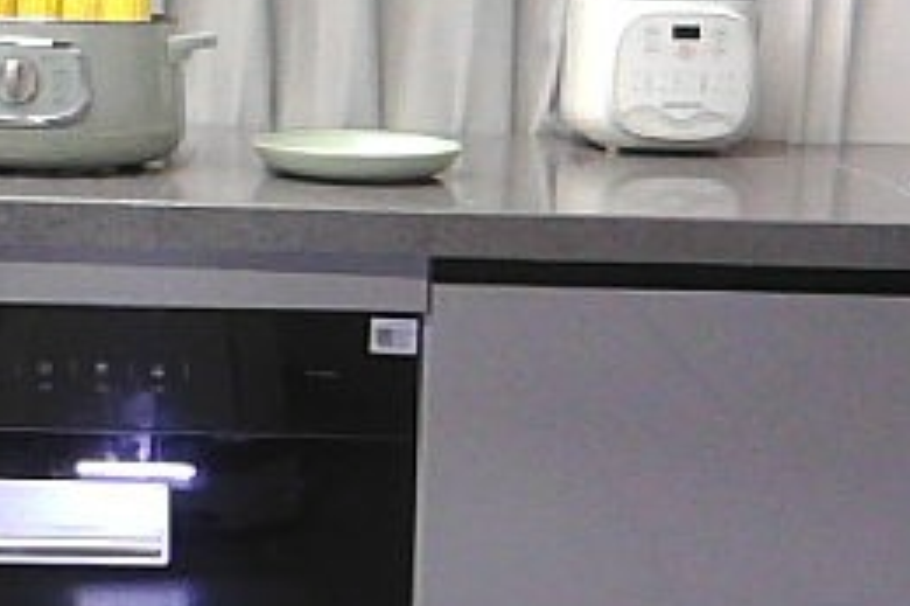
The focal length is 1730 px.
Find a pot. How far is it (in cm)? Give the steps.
Location: (33, 96)
Edges: (44, 169), (51, 18)
Span in pixels = √((51 − 44)² + (169 − 18)²) = 151 px
Actual span ≈ 12.9 cm
Distance = focal length × actual span ÷ span in pixels = 1730 × 12.9 ÷ 151 = 147.8 cm
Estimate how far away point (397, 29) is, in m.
2.025
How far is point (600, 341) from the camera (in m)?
1.462
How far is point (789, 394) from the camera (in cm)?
148.1
